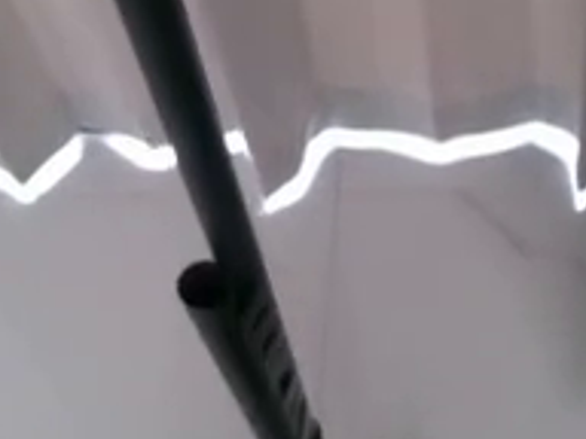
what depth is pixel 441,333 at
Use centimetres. 122 centimeters
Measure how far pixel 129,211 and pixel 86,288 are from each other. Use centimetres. 12 centimeters
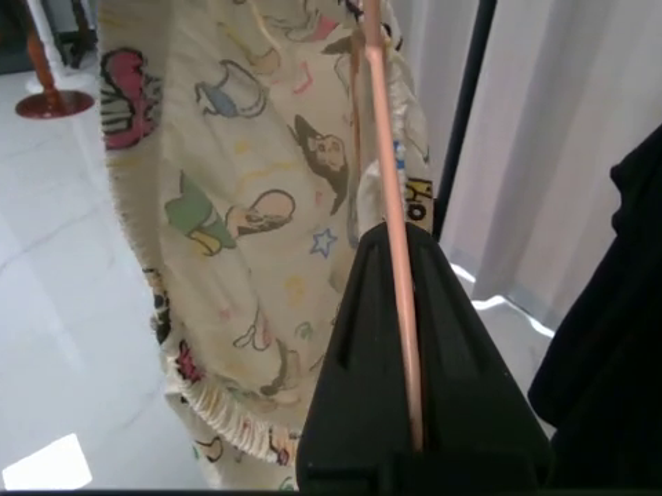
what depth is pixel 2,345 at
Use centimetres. 135 centimeters
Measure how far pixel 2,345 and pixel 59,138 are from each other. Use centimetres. 133 centimeters
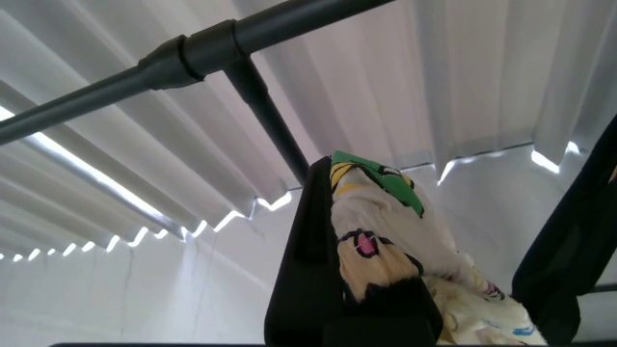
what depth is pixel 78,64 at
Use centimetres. 92 centimeters
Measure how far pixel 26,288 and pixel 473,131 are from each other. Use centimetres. 257 centimeters
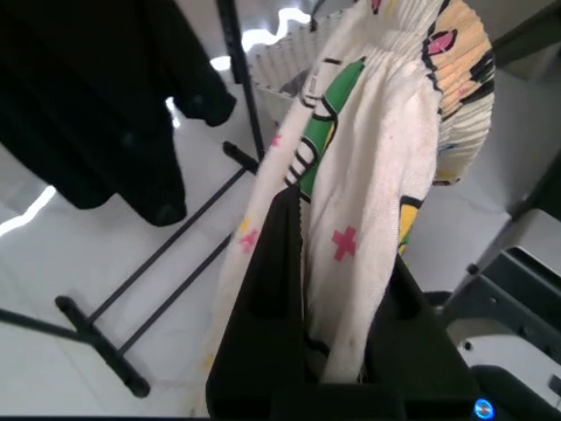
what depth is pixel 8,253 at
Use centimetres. 124 centimeters
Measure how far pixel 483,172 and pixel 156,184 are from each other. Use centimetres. 105 centimeters
